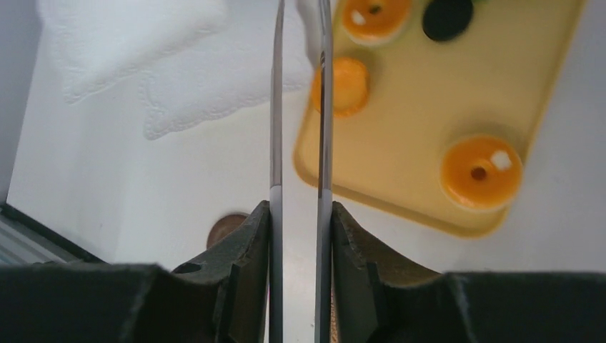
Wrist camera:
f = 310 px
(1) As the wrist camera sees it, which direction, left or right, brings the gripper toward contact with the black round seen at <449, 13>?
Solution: Right
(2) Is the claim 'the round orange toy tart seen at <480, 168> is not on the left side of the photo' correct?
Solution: Yes
